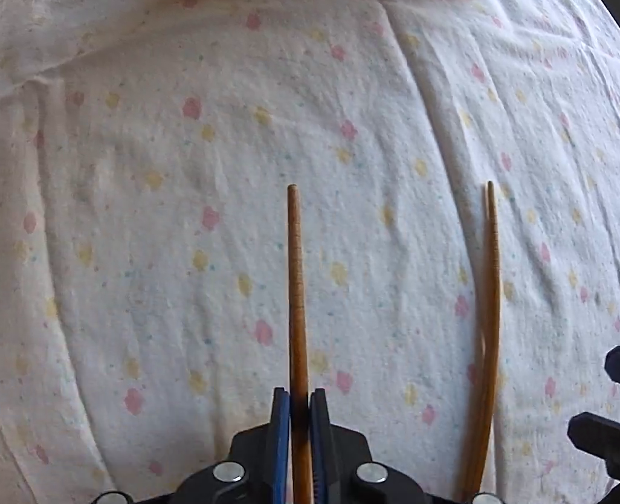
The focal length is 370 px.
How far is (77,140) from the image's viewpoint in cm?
13.6

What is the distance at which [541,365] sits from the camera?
15.6 centimetres

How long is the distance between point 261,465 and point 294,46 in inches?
6.53

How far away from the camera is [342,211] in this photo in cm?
14.9

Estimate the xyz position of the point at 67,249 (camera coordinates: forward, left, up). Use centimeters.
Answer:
(13.1, 10.0, 0.5)

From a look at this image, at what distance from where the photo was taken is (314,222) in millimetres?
146

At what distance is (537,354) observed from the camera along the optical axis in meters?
0.157

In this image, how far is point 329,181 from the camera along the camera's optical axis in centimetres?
14.9

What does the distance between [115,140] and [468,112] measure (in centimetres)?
16.2

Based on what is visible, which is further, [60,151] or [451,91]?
[451,91]

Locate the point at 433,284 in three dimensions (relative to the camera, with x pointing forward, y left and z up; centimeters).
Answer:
(15.1, -5.2, -1.3)

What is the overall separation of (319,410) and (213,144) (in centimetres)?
10.8

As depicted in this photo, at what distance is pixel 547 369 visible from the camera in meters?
0.157

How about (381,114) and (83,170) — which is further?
(381,114)

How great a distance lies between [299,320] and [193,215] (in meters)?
0.059

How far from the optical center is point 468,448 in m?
0.145

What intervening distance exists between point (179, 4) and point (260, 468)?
7.92 inches

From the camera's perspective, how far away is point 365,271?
147 mm

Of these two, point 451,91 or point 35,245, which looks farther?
point 451,91

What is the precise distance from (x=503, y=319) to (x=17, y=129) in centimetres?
24.9

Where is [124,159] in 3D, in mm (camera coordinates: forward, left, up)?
(139, 76, 41)
